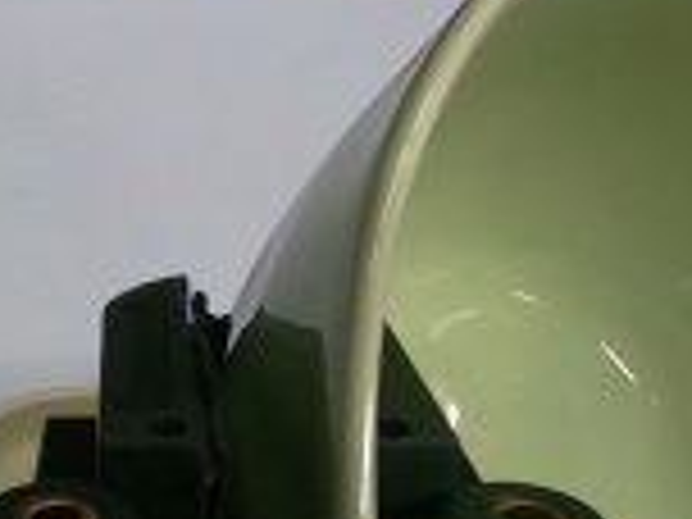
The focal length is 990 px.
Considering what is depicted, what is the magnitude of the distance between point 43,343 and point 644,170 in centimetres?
14.9

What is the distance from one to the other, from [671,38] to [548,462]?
75 millimetres

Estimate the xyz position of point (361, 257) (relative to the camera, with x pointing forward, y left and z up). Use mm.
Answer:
(82, -1, 0)

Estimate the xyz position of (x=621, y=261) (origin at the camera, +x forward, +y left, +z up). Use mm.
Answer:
(190, -47, -1)

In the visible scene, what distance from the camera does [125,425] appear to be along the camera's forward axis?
0.083m

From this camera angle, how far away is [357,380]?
77 mm

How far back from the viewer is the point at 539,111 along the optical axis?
0.166 metres

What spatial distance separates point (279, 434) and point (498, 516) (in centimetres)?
1.9

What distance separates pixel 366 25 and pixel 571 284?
290 mm

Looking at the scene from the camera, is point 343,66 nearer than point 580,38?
No

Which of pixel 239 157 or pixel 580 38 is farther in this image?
pixel 239 157

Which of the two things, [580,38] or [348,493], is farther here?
[580,38]

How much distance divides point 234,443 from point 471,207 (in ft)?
0.313

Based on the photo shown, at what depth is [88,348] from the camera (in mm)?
256

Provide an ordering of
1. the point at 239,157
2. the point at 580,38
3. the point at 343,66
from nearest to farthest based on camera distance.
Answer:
1. the point at 580,38
2. the point at 239,157
3. the point at 343,66

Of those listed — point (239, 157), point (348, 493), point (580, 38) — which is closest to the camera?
point (348, 493)

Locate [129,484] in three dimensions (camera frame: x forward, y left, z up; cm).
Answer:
(8.0, 1.8, -1.9)

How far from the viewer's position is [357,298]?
0.264 ft

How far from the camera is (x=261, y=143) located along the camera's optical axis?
358mm

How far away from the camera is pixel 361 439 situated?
7.5 centimetres

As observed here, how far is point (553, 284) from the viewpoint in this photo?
190 millimetres

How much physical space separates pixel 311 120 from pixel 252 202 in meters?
0.064

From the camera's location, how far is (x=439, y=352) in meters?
0.179
